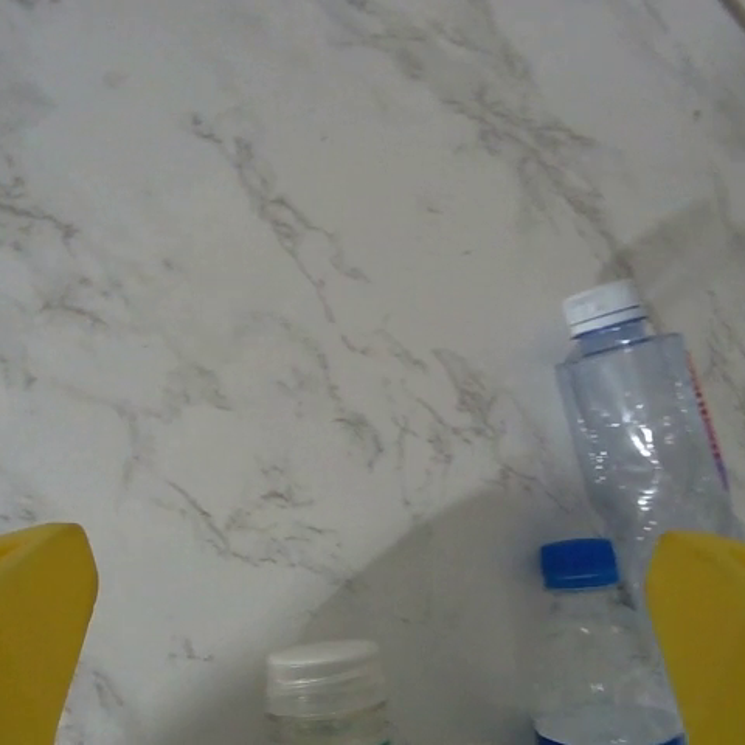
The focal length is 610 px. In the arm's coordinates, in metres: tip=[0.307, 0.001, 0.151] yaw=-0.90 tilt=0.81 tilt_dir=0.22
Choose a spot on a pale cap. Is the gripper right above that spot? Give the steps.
Pale cap: at (325, 691)
Where the gripper would land: (211, 515)
Offset right in the image ~ 0.032 m
Offset up in the image ~ -0.053 m
Image right, in the arm's axes = (cos(yaw), sin(yaw)) = (cos(-0.90), sin(-0.90)) = (0.622, -0.783)
Image up, in the arm's axes = (-sin(yaw), cos(yaw)) = (0.783, 0.622)
Move = offset right * image right + offset up * image up = 0.032 * (0.622, -0.783) + (-0.053) * (0.783, 0.622) = (-0.022, -0.058) m
New position = tip + move = (0.307, 0.001) + (-0.022, -0.058) = (0.285, -0.057) m
Length of the move = sqrt((-0.022)**2 + (-0.058)**2) = 0.062 m
Lined up (within 0.02 m)? 0.062 >= 0.02, so no
